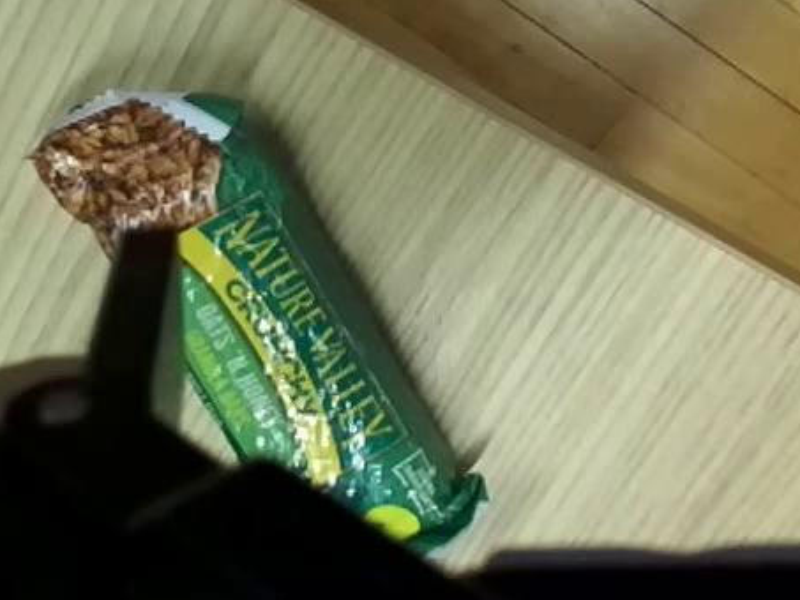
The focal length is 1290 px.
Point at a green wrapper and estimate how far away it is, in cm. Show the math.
Pixel: (154, 161)
Opposite edges: (107, 93), (430, 544)
Apparent size = √((430 − 107)² + (544 − 93)²) = 555 px
True size ≈ 12.7 cm
Depth = focal length × true size / apparent size = 1290 × 12.7 / 555 = 29.5 cm
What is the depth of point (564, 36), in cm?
100.8
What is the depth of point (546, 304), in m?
0.306
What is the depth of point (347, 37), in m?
0.302
